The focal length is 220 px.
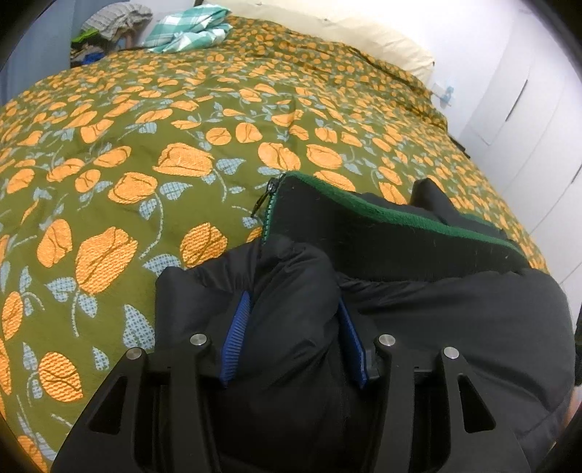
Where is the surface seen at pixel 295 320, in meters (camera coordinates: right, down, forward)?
(0.002, 0.033, 0.088)

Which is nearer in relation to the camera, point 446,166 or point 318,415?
point 318,415

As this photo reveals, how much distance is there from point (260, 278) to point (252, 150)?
13.8 cm

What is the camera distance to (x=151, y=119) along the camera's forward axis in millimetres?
183

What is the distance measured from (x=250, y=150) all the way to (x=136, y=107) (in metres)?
0.187

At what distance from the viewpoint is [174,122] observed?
18.7 cm

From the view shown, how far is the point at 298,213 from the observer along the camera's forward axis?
0.396 feet

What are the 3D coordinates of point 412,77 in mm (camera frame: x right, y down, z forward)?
(789, -1046, 977)

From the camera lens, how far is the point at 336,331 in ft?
0.308

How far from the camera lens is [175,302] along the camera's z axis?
8.7 centimetres

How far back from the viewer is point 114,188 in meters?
0.123

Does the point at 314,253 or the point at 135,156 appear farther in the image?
the point at 135,156

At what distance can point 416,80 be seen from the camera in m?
0.982

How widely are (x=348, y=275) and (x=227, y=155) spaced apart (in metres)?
0.141

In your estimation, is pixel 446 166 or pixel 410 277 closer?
pixel 410 277

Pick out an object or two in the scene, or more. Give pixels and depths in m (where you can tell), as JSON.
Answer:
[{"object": "black puffer jacket", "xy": [454, 320]}, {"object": "olive bedspread", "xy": [145, 153], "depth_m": 0.150}, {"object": "green knit band", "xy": [400, 215]}, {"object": "crumpled teal-and-white checked cloth", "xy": [189, 27]}]

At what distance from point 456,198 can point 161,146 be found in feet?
1.517

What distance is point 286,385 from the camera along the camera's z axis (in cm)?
7.0
